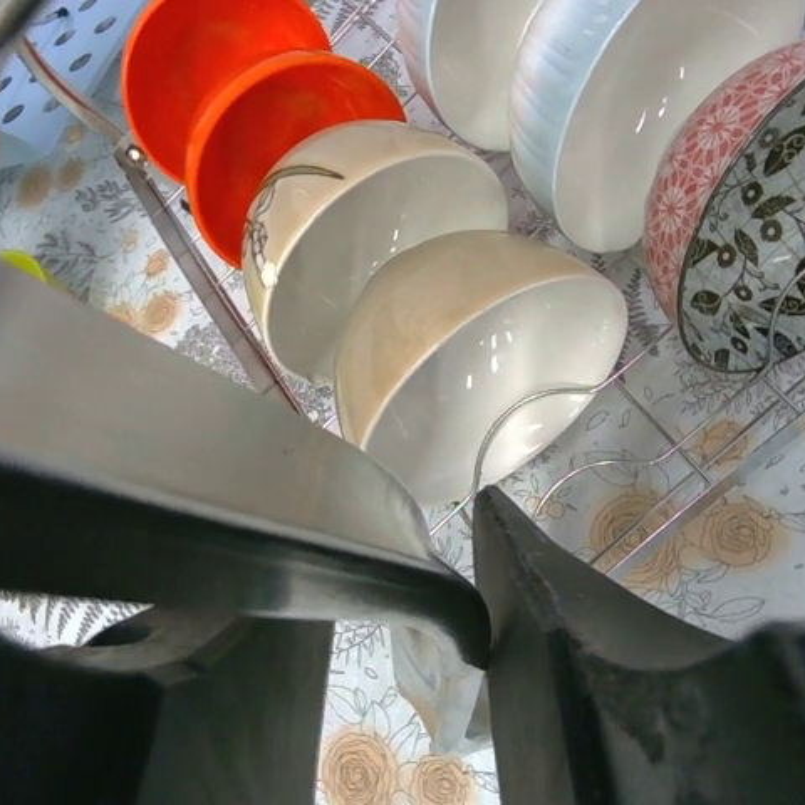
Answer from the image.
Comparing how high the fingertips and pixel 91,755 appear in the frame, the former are higher.
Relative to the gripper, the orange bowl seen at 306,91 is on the left.
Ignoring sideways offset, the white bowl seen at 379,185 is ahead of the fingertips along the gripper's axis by 14cm.
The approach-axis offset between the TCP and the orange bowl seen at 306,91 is 23cm.
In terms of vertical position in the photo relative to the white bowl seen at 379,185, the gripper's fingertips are further down.
